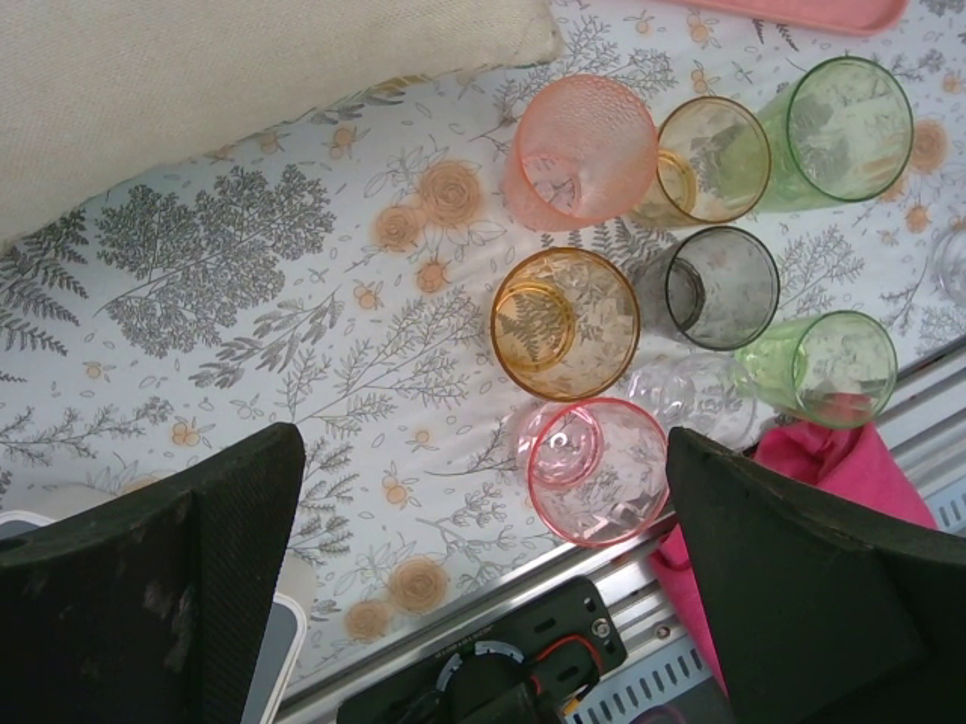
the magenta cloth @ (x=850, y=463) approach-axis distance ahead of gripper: 12.2 cm
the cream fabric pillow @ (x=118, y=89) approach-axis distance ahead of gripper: 17.4 cm
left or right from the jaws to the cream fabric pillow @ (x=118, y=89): left
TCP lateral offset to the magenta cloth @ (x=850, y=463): 24.6 cm to the right
